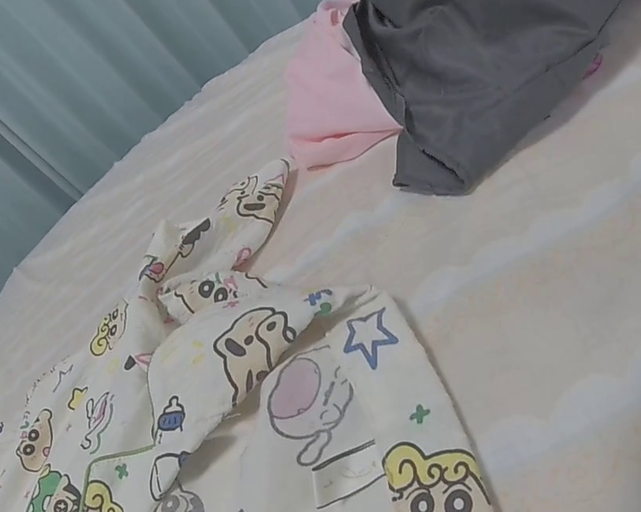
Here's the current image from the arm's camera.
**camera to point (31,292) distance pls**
Its depth is about 75.4 cm.

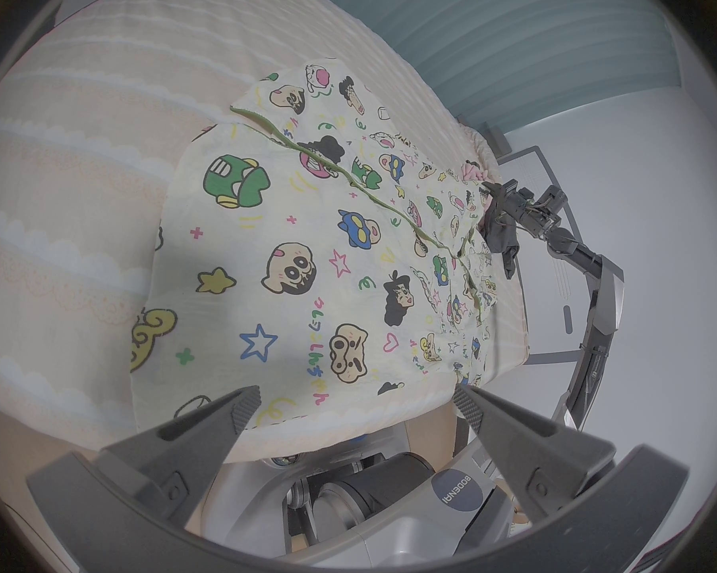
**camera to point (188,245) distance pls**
Its depth is about 10.3 cm.

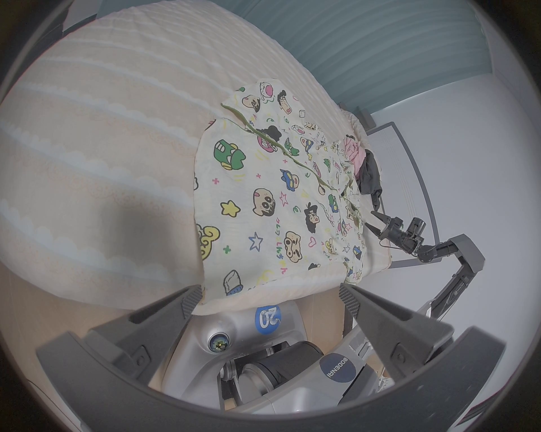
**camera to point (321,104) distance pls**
Its depth is about 66.4 cm.

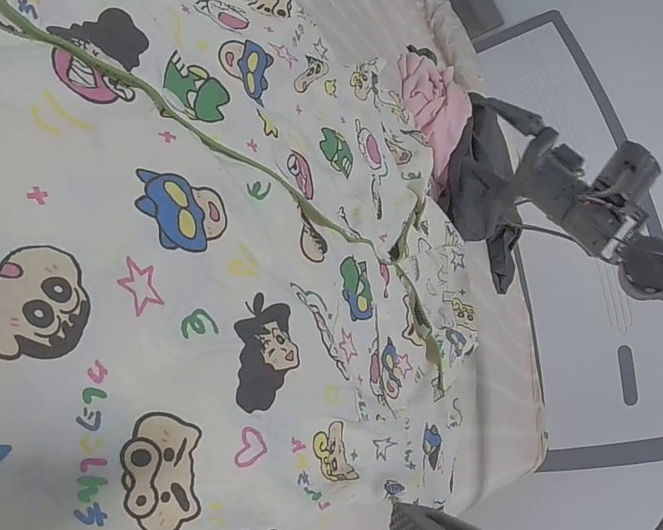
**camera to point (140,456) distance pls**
Its depth is about 14.1 cm.

